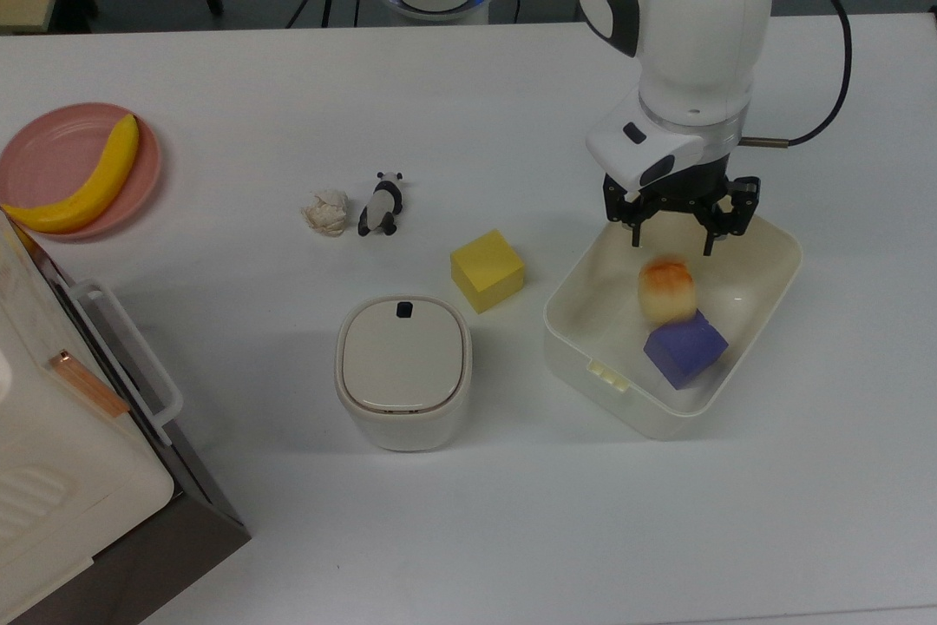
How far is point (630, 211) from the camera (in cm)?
77.1
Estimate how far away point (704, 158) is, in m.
0.625
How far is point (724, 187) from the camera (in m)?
0.703
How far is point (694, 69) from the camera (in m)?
0.544
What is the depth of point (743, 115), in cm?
60.9
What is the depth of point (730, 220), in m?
0.750
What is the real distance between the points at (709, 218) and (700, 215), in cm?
0.9
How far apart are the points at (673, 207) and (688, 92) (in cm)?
18.1
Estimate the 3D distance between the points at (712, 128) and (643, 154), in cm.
5.6
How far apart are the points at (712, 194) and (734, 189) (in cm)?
2.0
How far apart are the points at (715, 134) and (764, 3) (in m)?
0.110
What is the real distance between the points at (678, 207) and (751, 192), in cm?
6.7
